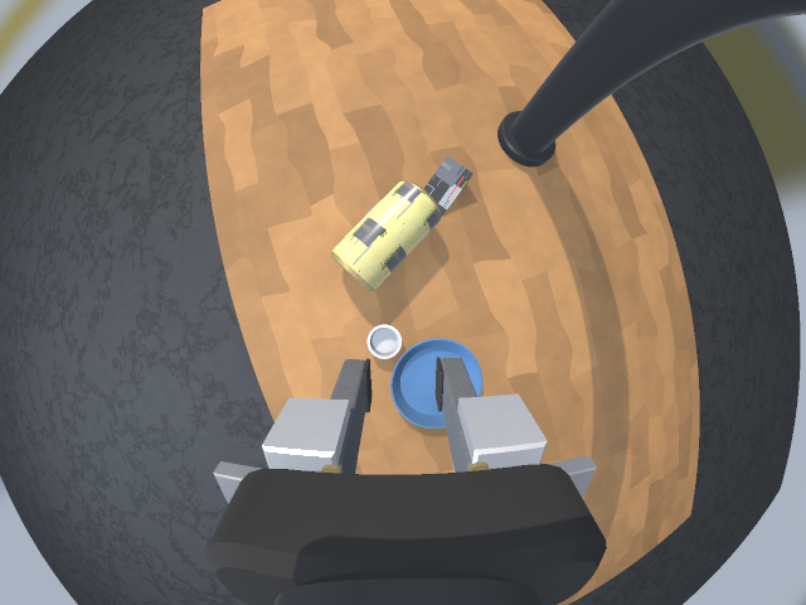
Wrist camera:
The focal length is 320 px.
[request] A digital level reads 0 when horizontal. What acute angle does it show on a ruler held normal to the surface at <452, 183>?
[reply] 63°
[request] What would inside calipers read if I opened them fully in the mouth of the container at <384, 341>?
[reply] 3 cm
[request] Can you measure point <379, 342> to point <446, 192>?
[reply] 21 cm
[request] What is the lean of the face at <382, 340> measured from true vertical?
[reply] 90°
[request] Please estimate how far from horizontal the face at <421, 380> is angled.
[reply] 0°
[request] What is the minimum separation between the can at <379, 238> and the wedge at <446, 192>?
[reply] 1 cm
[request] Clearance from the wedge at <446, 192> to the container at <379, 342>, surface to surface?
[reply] 15 cm
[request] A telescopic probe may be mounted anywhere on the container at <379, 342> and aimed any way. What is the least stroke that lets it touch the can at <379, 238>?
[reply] 4 cm
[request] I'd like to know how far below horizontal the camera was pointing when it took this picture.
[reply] 86°
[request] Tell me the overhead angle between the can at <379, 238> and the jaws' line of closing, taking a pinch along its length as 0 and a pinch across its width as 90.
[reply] 47°
